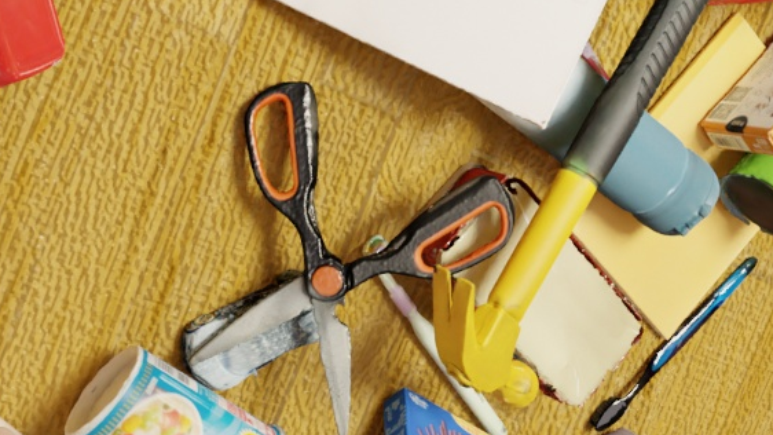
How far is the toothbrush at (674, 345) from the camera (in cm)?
96.7
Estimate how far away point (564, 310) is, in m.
0.823
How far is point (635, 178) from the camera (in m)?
0.815
